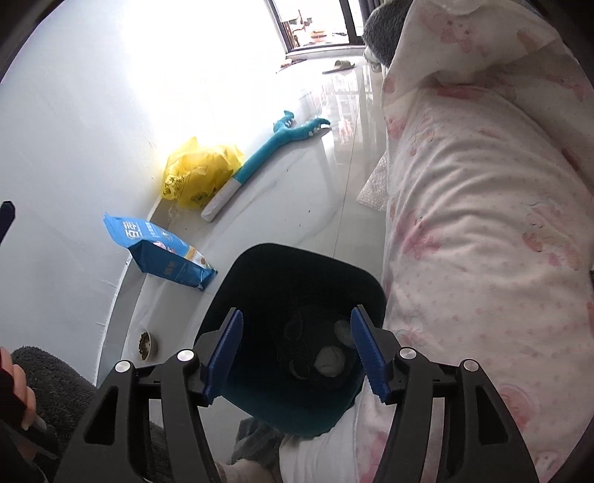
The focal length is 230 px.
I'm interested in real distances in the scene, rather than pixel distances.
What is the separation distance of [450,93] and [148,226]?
2.326 feet

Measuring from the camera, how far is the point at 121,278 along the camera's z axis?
0.669 meters

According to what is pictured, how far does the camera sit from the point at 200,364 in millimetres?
73

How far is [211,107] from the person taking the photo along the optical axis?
3.119 ft

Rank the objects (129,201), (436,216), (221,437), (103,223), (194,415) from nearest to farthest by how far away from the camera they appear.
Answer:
(194,415) < (436,216) < (221,437) < (103,223) < (129,201)

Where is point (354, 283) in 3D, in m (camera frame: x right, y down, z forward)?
(0.073, 0.041, 0.277)

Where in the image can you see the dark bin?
(297, 282)

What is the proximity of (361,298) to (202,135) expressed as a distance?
1062mm

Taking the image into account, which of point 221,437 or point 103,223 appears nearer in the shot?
point 221,437

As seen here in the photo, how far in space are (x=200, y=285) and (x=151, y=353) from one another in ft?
0.999

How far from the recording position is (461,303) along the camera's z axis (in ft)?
0.317

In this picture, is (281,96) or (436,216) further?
(281,96)

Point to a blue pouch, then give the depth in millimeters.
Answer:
(163, 256), 503 millimeters

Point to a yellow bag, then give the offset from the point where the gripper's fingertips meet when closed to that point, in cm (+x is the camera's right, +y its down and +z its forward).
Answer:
(197, 175), offset (-35.2, -30.2, 59.3)

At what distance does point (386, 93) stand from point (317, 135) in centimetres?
71.6

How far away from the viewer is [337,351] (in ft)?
1.476

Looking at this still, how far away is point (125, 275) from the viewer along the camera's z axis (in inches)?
26.74

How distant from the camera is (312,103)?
1.003 metres

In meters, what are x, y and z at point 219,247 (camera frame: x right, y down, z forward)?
(-0.254, -0.009, 0.722)

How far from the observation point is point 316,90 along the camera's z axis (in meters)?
1.079
